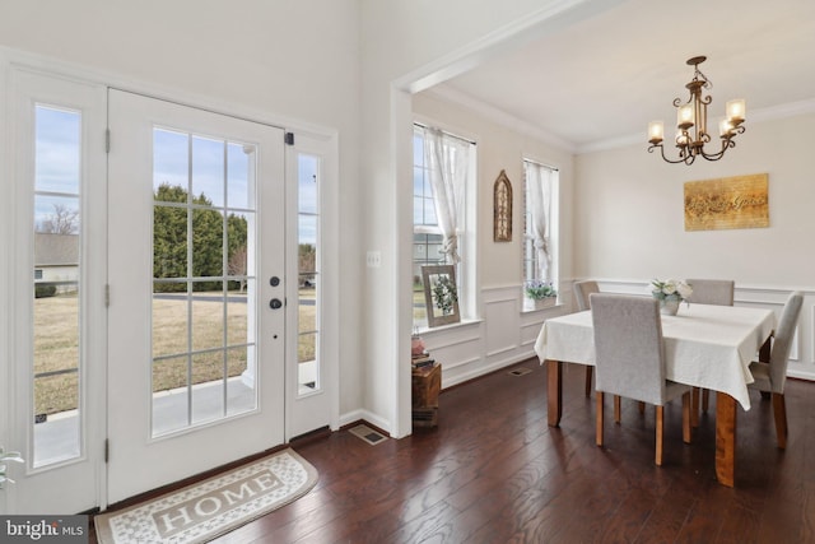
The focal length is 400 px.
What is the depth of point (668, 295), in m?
3.12
